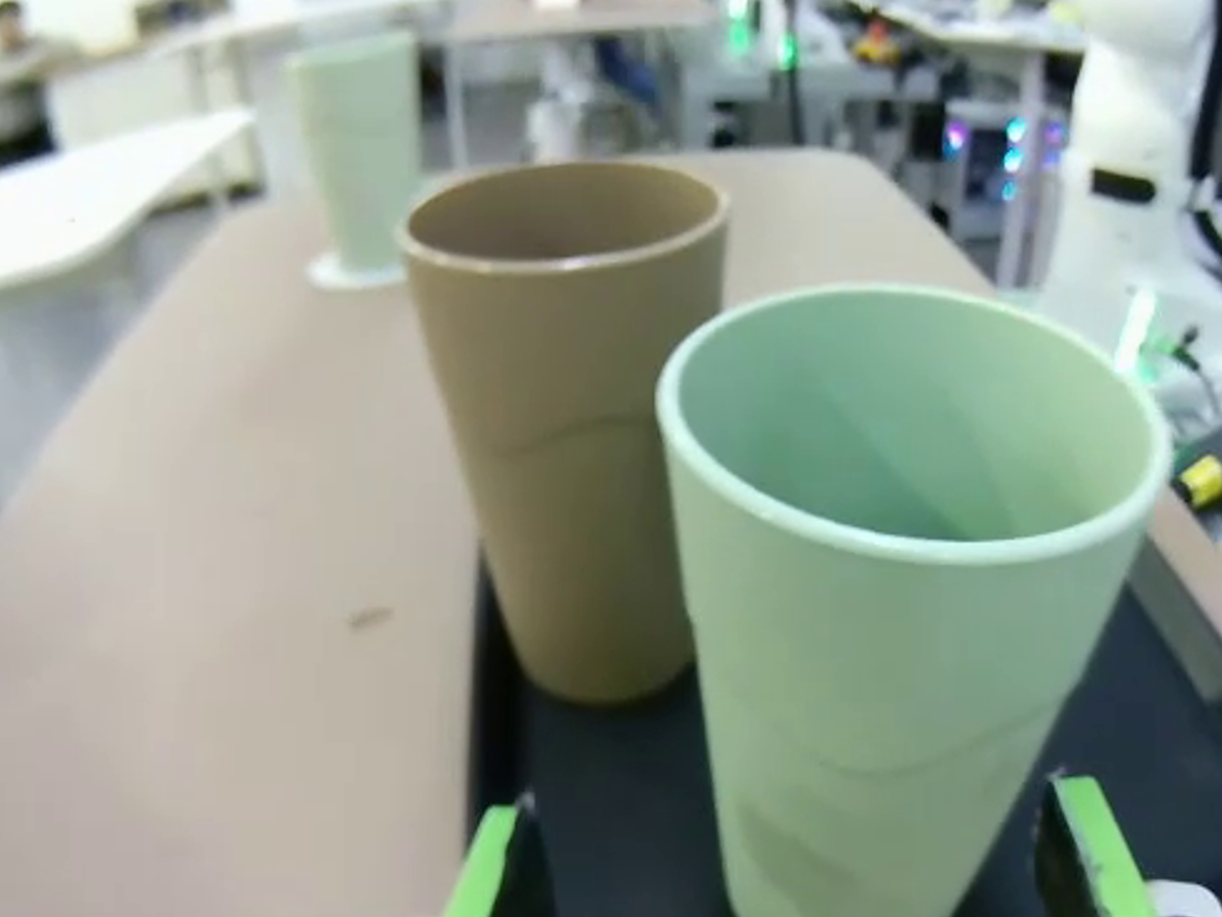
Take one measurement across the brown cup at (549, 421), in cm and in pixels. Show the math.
Actual size ≈ 16.4 cm
Edges: (529, 674), (570, 163)
Size in pixels = √((570 − 529)² + (674 − 163)²) = 513 px
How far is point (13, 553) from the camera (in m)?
0.36
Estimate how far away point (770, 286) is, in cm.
55.4
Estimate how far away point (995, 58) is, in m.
2.10
